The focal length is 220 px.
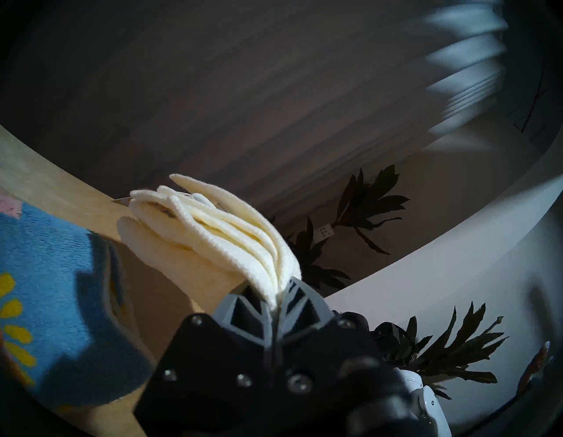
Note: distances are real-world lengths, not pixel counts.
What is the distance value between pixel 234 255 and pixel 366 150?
1.312 m

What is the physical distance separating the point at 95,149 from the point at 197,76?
453 mm

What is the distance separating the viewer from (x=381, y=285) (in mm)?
818

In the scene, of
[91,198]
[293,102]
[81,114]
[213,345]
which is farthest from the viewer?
[293,102]

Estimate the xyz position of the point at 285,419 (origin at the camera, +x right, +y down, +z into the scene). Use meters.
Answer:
(0.002, 0.047, 0.042)

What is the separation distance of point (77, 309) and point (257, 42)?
794mm

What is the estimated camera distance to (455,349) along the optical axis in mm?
788

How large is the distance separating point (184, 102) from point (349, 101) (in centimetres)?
69.1

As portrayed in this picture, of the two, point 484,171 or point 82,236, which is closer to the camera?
point 82,236

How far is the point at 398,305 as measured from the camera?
78.2cm

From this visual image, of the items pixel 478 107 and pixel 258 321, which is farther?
pixel 478 107

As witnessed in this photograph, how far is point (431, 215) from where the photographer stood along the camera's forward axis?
1.269m

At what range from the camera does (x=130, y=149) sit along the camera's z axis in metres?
0.736

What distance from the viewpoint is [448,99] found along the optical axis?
3.759ft

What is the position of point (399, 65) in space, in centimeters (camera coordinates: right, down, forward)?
(55.4, -69.1, 85.1)

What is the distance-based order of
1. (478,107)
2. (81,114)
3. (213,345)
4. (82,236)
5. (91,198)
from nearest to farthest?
(213,345), (82,236), (91,198), (81,114), (478,107)

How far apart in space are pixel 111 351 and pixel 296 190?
3.910 feet

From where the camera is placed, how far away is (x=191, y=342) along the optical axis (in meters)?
0.066

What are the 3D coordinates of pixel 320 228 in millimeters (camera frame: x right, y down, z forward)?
(255, 65, 1263)

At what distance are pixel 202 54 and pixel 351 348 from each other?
0.793 meters

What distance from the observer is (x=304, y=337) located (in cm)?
7.2

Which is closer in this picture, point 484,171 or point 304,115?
point 304,115

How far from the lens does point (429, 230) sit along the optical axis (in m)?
1.229
